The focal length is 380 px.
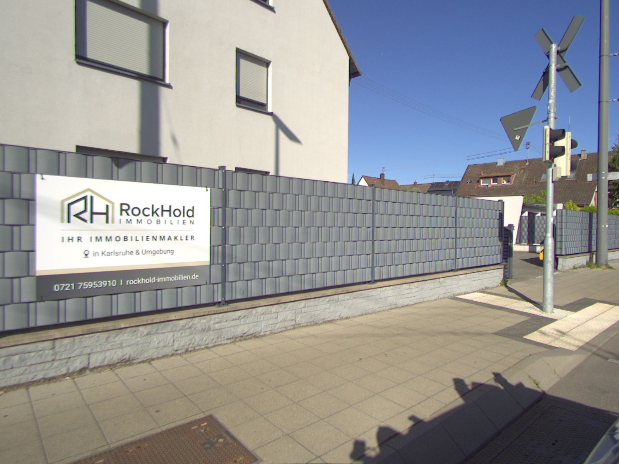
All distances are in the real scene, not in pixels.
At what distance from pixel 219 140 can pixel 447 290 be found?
627cm

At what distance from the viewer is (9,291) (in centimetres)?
310

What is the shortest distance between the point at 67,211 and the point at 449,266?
626cm

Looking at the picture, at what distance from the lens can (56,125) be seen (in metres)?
7.16

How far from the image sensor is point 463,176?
57.5 meters

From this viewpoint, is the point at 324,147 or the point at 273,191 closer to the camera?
the point at 273,191

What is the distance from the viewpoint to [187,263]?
3997 millimetres

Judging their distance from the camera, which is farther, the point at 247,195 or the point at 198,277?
the point at 247,195

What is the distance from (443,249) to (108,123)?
22.9 feet

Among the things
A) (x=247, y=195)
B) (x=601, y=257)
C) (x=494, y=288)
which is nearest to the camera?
(x=247, y=195)

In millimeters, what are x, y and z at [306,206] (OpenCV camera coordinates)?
(-35, -322, 5003)

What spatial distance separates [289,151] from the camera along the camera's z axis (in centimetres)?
1108

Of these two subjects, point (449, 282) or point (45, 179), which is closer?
point (45, 179)

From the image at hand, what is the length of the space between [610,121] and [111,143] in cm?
1533

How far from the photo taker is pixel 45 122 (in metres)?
7.07

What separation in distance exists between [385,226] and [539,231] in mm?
16959

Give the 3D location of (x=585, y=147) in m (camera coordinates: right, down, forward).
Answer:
(35.06, -10.32, 47.35)

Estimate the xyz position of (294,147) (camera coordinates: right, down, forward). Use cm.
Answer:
(-44, -237, 1118)

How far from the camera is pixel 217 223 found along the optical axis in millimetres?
4262

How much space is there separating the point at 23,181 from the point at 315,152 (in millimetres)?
9210

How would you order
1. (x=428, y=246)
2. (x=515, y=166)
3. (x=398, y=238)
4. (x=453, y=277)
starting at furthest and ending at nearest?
(x=515, y=166) > (x=453, y=277) > (x=428, y=246) > (x=398, y=238)

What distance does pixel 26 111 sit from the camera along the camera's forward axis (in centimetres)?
688

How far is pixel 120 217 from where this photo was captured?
359 cm
